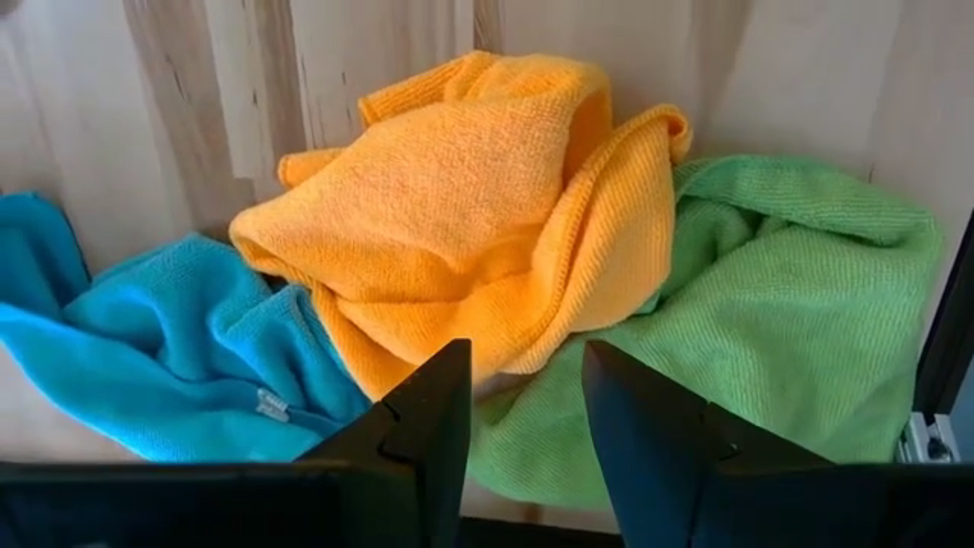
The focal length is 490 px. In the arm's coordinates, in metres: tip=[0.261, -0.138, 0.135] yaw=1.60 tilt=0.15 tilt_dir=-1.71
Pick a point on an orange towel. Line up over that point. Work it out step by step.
Orange towel: at (472, 213)
Where the gripper would land: (552, 250)
Error right in the picture ≈ -0.034 m
Error up in the picture ≈ 0.014 m
Picture right, in the arm's axes = (cos(yaw), sin(yaw)) = (cos(1.60), sin(1.60)) = (-0.029, 1.000)
Picture up, in the arm's axes = (-sin(yaw), cos(yaw)) = (-1.000, -0.029)
Move = error right × picture right + error up × picture up = -0.034 × (-0.029, 1.000) + 0.014 × (-1.000, -0.029) = (-0.013, -0.034) m
New position = tip + move = (0.261, -0.138) + (-0.013, -0.034) = (0.248, -0.172) m
Length of the move = √((-0.013)² + (-0.034)²) = 0.036 m
Lined up to begin with (within 0.02 m)? 0.036 ≥ 0.02, so no
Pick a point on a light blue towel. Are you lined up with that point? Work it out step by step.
Light blue towel: at (168, 350)
Where the gripper would land: (552, 250)
Error right in the picture ≈ -0.211 m
Error up in the picture ≈ -0.070 m
Picture right, in the arm's axes = (cos(yaw), sin(yaw)) = (cos(1.60), sin(1.60)) = (-0.029, 1.000)
Picture up, in the arm's axes = (-sin(yaw), cos(yaw)) = (-1.000, -0.029)
Move = error right × picture right + error up × picture up = -0.211 × (-0.029, 1.000) + (-0.070) × (-1.000, -0.029) = (0.076, -0.209) m
New position = tip + move = (0.261, -0.138) + (0.076, -0.209) = (0.337, -0.347) m
Length of the move = √(0.076² + (-0.209)²) = 0.222 m
Lined up (within 0.02 m)? 0.222 ≥ 0.02, so no
